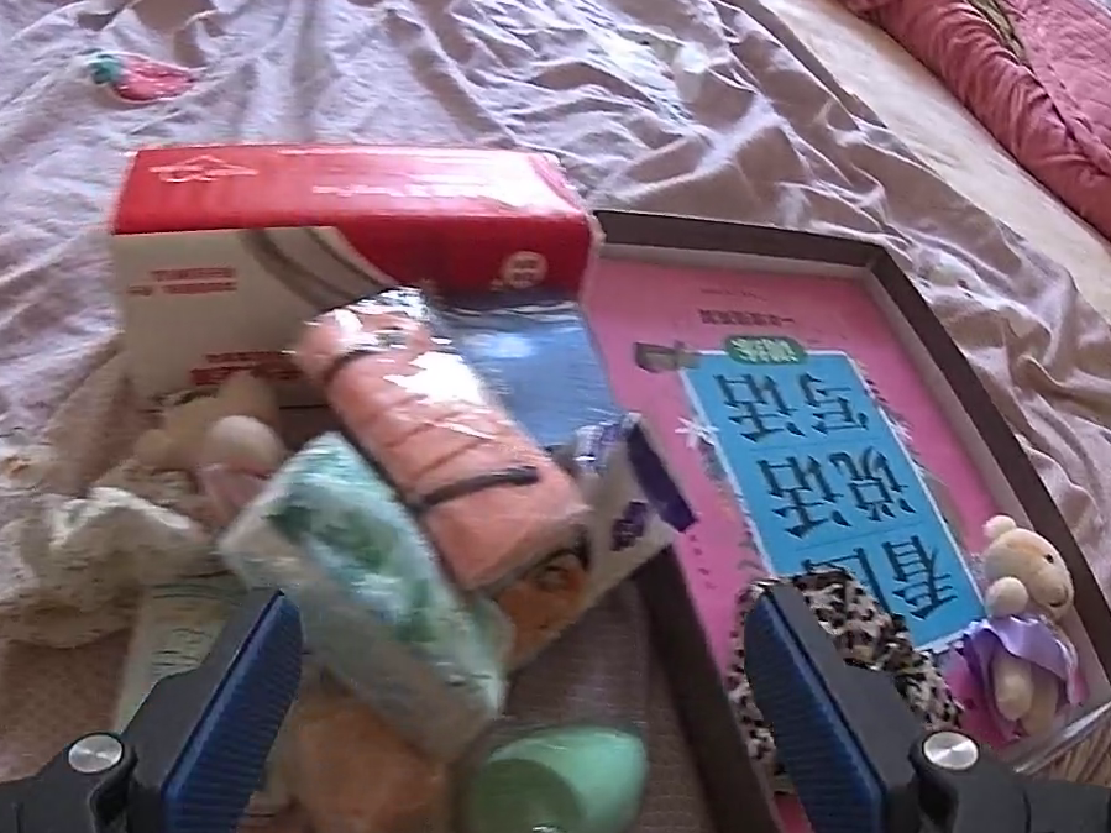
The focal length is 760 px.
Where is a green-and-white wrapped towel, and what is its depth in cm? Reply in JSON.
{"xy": [362, 587], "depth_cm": 16.6}
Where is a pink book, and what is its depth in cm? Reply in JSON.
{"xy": [784, 450], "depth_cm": 33.2}
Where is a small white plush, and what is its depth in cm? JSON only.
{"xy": [215, 450], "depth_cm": 21.7}
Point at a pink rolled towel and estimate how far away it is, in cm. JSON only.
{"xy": [439, 436], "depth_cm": 20.3}
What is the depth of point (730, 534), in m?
0.295
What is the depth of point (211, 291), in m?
0.243
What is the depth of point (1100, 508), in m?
0.367
